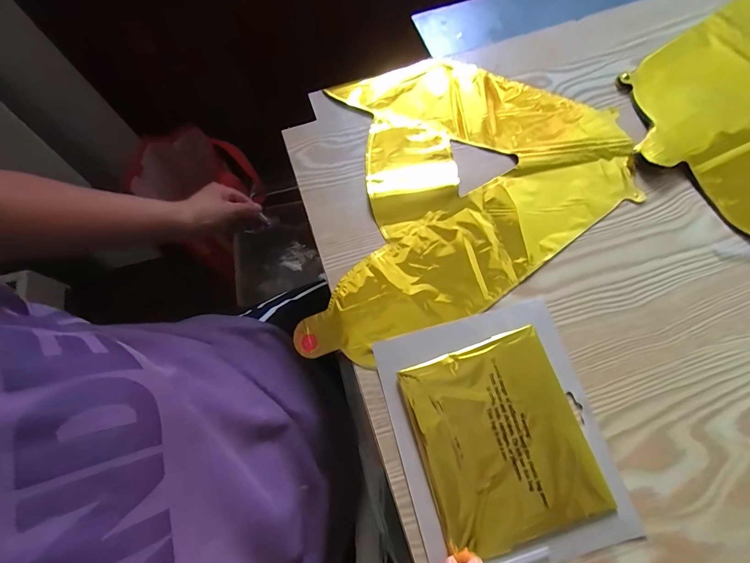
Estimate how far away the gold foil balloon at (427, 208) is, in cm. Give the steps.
Opposite edges: (297, 349), (616, 115)
Actual size ≈ 41.6 cm
Size in the image = √((616 - 297)² + (349 - 115)²) = 396 px
Focal length ≈ 360 px
Depth = focal length · actual size / size in the image = 360 · 41.6 / 396 = 37.8 cm
